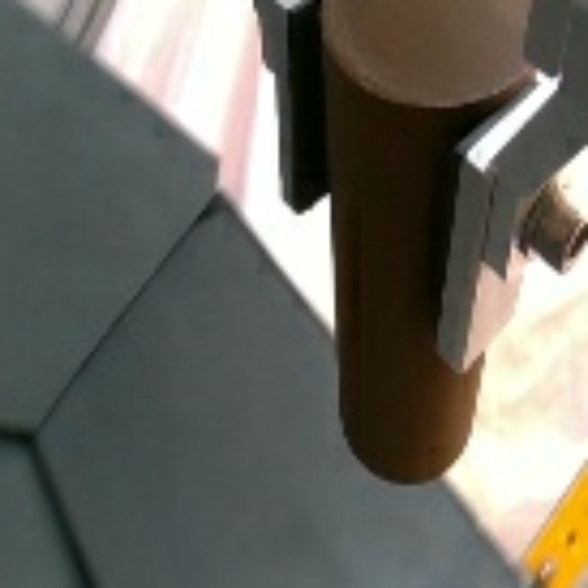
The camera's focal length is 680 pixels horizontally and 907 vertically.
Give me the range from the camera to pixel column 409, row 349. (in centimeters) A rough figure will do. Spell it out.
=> Fifteen centimetres.
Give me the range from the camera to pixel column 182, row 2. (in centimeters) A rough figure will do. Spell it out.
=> Eighty-six centimetres.
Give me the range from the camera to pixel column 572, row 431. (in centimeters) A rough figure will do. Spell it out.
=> Forty-seven centimetres.
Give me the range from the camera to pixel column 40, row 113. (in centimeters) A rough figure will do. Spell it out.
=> Forty-six centimetres.
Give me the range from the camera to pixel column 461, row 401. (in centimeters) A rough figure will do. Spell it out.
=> Sixteen centimetres.
